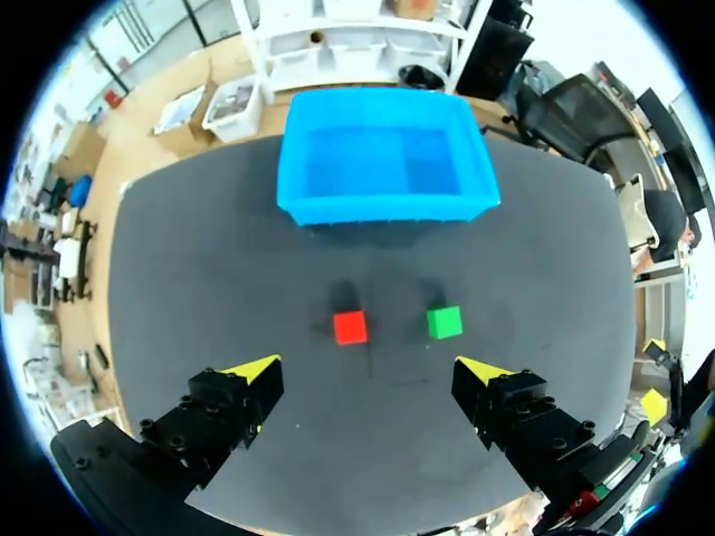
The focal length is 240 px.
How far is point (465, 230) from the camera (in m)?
0.28
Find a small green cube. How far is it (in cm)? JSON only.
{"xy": [442, 321], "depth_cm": 23.6}
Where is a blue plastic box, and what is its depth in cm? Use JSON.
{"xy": [371, 153], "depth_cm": 28.8}
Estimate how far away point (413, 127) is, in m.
0.30
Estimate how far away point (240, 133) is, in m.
1.04
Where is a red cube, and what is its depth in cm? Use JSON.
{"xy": [351, 326], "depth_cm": 23.0}
